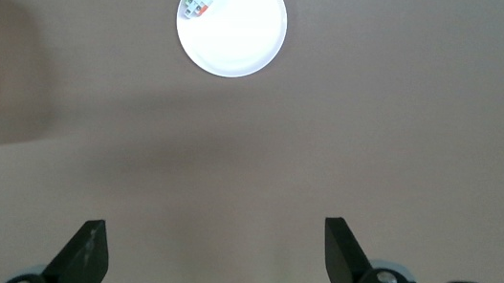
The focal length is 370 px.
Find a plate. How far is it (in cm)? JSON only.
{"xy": [236, 36], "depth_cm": 63.7}
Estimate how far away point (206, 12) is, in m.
0.630
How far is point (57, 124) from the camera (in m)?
0.669
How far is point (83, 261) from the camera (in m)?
0.127
